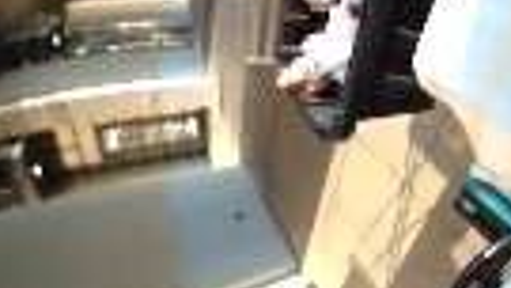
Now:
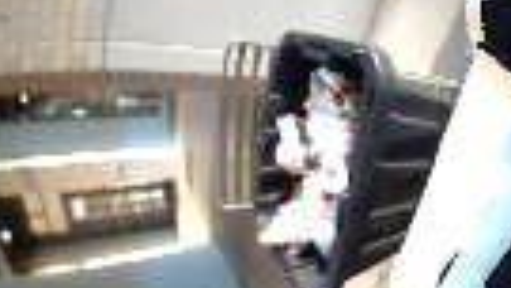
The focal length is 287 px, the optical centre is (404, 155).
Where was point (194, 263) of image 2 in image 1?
[222, 184]
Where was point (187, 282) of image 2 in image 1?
[214, 200]
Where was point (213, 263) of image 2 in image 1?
[241, 183]
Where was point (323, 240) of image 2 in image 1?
[343, 63]
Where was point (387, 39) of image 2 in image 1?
out of view
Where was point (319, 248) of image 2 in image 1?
[339, 80]
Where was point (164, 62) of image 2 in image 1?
out of view
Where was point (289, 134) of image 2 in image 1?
out of view
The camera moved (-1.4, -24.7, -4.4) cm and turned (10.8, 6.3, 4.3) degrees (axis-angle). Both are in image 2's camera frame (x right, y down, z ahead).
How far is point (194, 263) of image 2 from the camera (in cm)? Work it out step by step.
In image 1: (222, 184)
Lens distortion: too large to triangulate
Estimated depth ≈ 330.4 cm
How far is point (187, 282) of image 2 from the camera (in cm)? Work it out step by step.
In image 1: (214, 200)
Lens distortion: too large to triangulate
Estimated depth ≈ 298.3 cm
